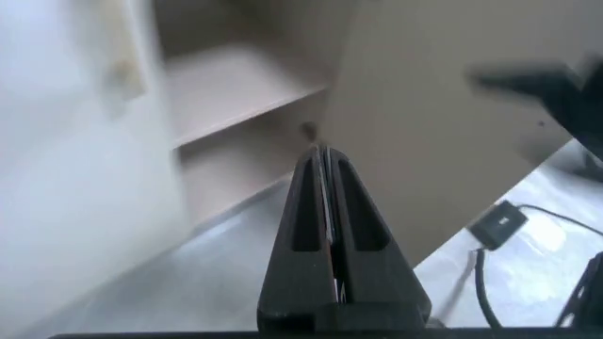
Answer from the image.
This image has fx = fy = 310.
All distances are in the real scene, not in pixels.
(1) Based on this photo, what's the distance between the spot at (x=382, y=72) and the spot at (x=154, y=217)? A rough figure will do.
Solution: 53 centimeters.
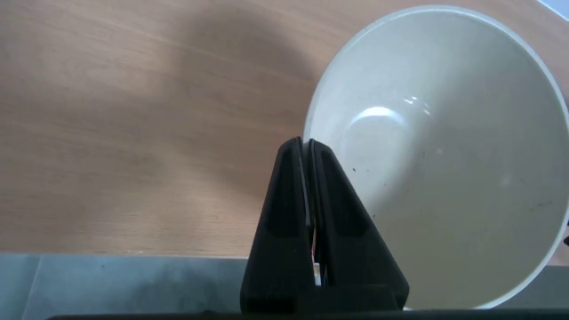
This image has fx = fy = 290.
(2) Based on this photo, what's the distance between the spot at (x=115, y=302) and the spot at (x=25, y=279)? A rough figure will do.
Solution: 21 centimeters.
